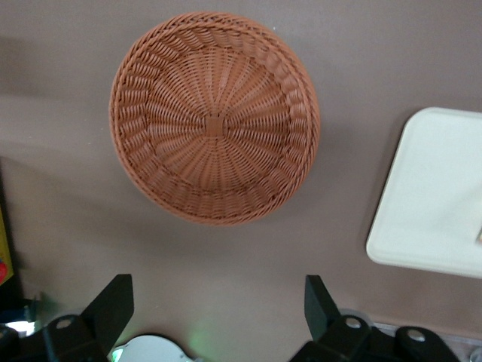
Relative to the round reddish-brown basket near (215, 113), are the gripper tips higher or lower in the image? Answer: lower
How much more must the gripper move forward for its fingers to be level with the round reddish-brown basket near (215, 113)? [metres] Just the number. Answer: 0.297
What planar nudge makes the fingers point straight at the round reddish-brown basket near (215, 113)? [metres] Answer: left 0.028, then up 0.112
